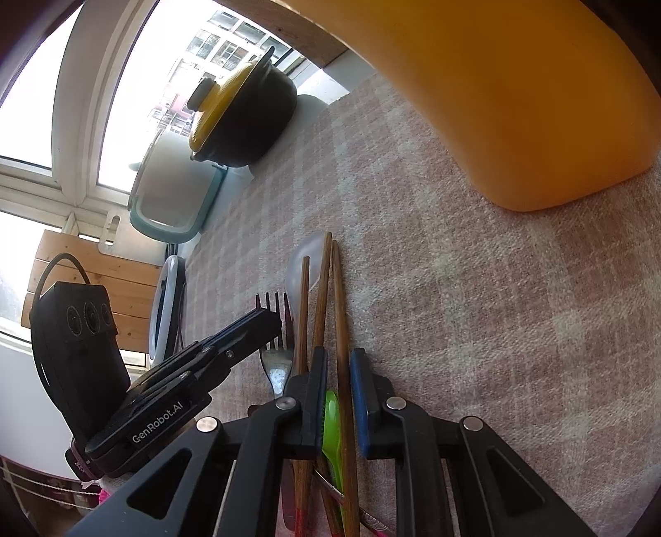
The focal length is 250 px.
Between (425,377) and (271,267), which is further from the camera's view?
(271,267)

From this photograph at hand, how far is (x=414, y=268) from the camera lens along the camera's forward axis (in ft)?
0.376

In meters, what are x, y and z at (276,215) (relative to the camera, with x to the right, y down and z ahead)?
(-0.049, -0.063, 0.213)

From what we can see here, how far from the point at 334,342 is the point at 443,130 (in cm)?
11.5

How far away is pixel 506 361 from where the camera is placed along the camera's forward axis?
0.077 meters

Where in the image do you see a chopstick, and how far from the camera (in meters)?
(341, 330), 0.132 meters

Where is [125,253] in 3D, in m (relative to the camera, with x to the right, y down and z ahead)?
(-0.561, -0.090, 0.515)

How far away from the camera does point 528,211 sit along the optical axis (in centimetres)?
7.9

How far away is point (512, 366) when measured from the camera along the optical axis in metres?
0.075

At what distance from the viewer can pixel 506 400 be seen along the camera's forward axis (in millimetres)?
73

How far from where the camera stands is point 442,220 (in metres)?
0.108

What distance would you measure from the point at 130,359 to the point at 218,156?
0.600 meters

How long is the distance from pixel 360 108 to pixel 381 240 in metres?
0.121

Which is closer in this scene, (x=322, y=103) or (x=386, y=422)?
(x=386, y=422)

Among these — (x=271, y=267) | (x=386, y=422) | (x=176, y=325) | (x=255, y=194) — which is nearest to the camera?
(x=386, y=422)

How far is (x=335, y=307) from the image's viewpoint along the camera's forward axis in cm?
13.8

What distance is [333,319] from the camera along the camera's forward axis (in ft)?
0.466

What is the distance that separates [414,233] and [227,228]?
252 millimetres
